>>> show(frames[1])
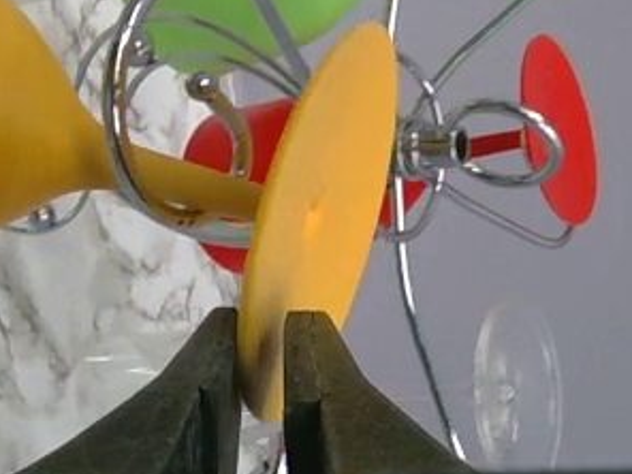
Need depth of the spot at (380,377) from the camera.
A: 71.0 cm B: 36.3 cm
A
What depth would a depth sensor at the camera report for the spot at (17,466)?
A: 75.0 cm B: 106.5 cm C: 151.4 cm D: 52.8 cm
D
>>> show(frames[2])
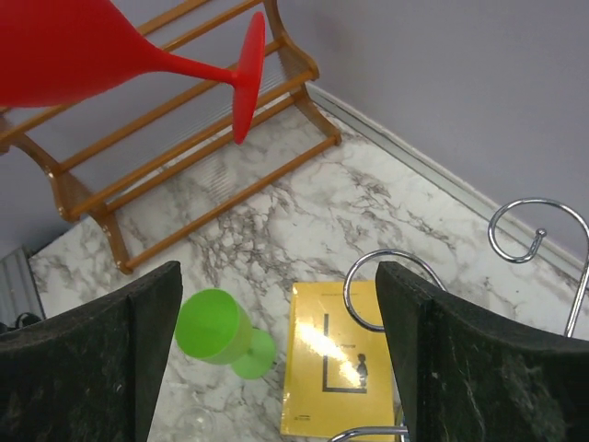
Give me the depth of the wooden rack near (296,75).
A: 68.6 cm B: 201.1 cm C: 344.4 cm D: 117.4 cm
A
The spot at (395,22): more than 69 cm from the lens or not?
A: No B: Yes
A
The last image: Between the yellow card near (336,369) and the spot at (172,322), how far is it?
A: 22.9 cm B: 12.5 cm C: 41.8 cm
C
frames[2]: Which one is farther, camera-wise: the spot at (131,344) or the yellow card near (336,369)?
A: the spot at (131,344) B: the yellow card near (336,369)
B
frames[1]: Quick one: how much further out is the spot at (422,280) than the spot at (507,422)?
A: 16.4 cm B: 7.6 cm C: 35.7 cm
C
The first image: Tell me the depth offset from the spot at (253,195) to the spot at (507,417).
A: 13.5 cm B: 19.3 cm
A
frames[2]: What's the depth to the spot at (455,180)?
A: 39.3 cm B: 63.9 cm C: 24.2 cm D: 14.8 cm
B
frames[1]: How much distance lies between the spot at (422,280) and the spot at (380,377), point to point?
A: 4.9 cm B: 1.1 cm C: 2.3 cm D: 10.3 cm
D
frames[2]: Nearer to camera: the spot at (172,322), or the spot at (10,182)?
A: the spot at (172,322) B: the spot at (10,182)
A
